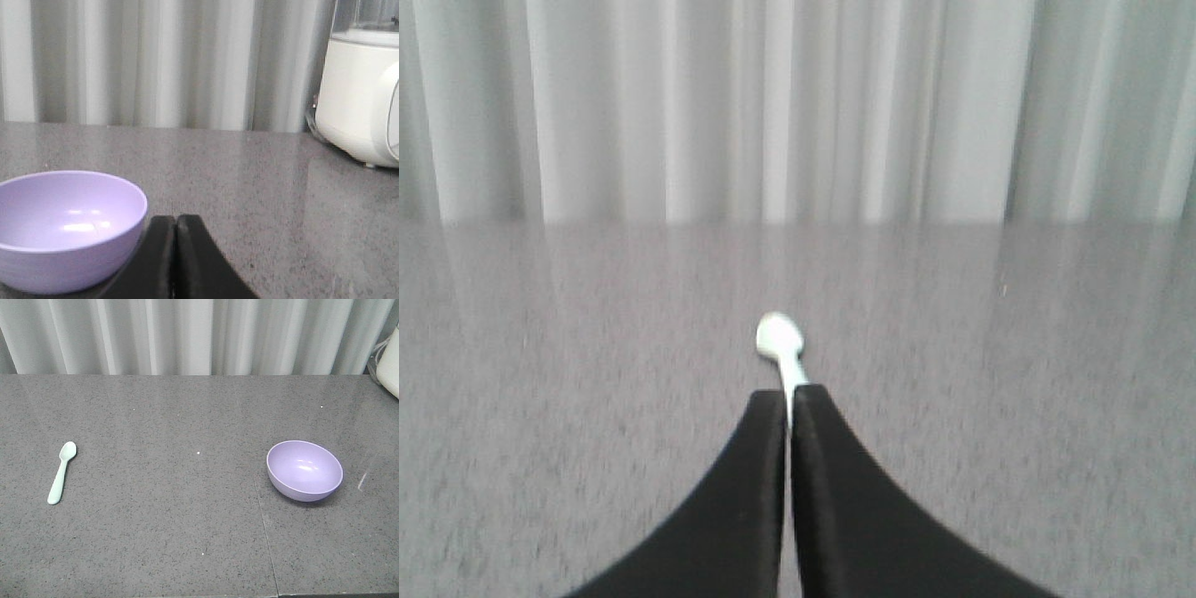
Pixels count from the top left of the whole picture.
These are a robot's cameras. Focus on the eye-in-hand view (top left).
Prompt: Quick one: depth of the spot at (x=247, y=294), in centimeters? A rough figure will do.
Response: Around 8 cm

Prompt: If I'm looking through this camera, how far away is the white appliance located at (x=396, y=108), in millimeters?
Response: Around 571 mm

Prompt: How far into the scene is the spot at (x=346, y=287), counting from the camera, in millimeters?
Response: Around 364 mm

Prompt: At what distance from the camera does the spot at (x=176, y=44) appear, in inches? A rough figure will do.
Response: Around 29 in

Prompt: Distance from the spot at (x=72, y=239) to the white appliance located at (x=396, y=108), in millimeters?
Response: Around 424 mm

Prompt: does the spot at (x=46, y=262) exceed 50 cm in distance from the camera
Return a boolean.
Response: False

